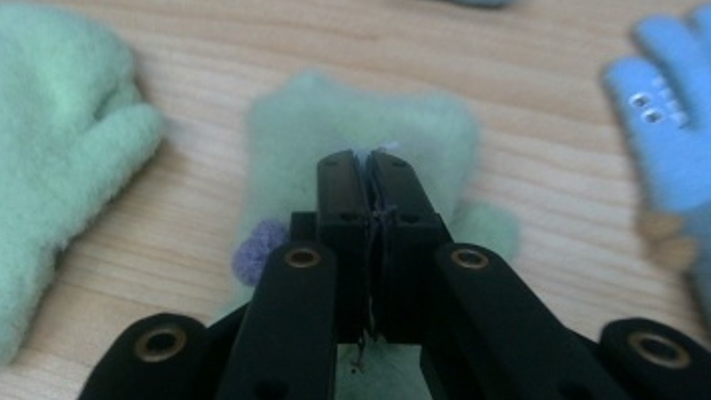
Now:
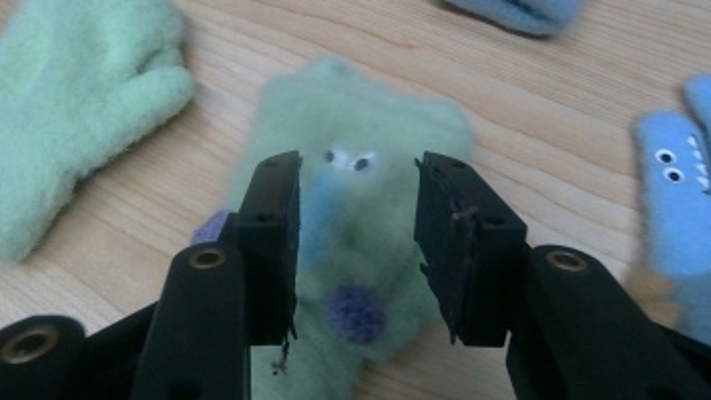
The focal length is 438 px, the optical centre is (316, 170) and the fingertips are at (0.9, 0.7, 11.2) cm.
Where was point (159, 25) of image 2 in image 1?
[109, 62]
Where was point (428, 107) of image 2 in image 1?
[418, 99]
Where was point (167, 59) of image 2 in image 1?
[125, 97]
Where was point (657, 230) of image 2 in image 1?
[653, 171]
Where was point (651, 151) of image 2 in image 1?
[625, 98]
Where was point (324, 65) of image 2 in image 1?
[306, 78]
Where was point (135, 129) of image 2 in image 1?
[111, 183]
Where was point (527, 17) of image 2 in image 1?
out of view
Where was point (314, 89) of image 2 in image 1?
[303, 103]
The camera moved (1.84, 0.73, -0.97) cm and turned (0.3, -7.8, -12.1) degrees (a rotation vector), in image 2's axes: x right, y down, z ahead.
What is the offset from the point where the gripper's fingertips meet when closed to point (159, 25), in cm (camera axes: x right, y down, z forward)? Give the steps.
Match in image 1: (109, 62)
Lens distortion: small
Without the rotation = (109, 62) rotated by (-0.3, 7.8, 12.1) degrees = (203, 37)
Shift in x = 203 - 159 = 44 px
Pixels from centre = 203 - 316 = -113 px
Depth = (focal length * move right - pixels from centre * move ahead) / shift = (438 * 1.84 - (-113) * (-0.97)) / 44 = (805.92 - 109.61) / 44 = 696.31 / 44 = 15.8 cm
Right of the camera = (x - centre x) * depth / focal length = (159 - 316) * 15.8 / 438 = -5.7 cm
Down from the camera = (y - centre y) * depth / focal length = (25 - 170) * 15.8 / 438 = -5.2 cm
From the fingertips = (right, down, depth) - fingertips = (-5.7, -5.2, 15.8) - (0.9, 0.7, 11.2) = (-6.6, -5.9, 4.6) cm
Between the fingers? no
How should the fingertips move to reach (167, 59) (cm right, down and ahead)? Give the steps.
Match in image 1: (125, 97)
Lens distortion: small
Without the rotation = (125, 97) rotated by (-0.3, 7.8, 12.1) degrees = (210, 72)
Shift in x = 210 - 167 = 43 px
Pixels from centre = 210 - 316 = -106 px
Depth = (focal length * move right - pixels from centre * move ahead) / shift = (438 * 1.84 - (-106) * (-0.97)) / 43 = (805.92 - 102.82) / 43 = 703.1 / 43 = 16.4 cm
Right of the camera = (x - centre x) * depth / focal length = (167 - 316) * 16.4 / 438 = -5.6 cm
Down from the camera = (y - centre y) * depth / focal length = (59 - 170) * 16.4 / 438 = -4.2 cm
From the fingertips = (right, down, depth) - fingertips = (-5.6, -4.2, 16.4) - (0.9, 0.7, 11.2) = (-6.5, -4.9, 5.2) cm
Between the fingers? no
